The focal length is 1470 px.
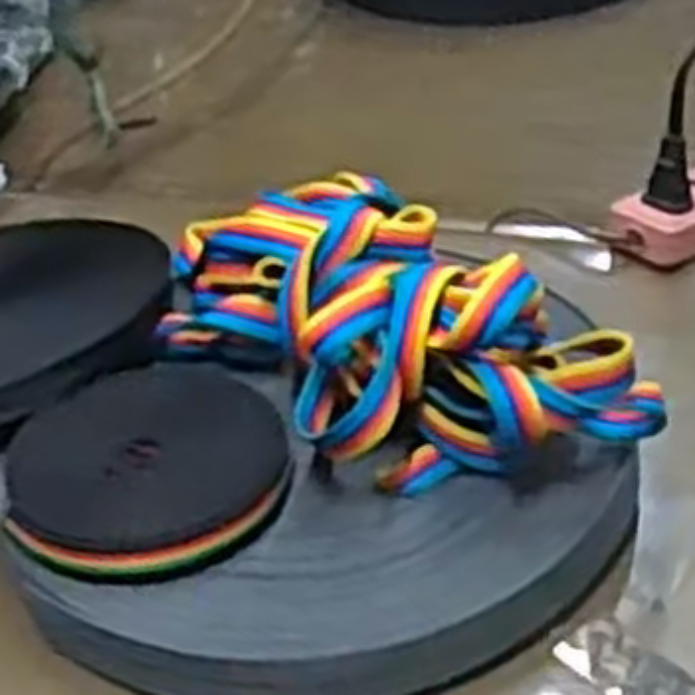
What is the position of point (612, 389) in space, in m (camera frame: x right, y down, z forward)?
(0.098, 0.015, 0.538)

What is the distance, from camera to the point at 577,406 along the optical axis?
0.531 meters

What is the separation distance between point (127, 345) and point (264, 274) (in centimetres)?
7.6

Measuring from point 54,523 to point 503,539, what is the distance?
168 mm

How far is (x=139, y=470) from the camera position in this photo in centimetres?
56.9

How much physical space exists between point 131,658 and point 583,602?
168 mm

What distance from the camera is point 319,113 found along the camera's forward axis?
3.198 ft

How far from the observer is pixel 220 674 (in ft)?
1.709

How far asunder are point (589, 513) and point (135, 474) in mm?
174

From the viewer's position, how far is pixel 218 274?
2.083 feet

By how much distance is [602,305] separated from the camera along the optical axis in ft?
2.337

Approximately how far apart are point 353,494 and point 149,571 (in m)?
0.083

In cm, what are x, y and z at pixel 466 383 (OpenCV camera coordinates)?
(4.4, 1.3, 54.7)

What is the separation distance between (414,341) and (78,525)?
0.143 meters

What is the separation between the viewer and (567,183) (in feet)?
2.755

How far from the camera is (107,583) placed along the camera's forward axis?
21.29 inches

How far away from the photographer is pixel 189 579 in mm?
542

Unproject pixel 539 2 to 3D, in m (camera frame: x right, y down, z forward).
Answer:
(0.142, -0.255, 1.081)
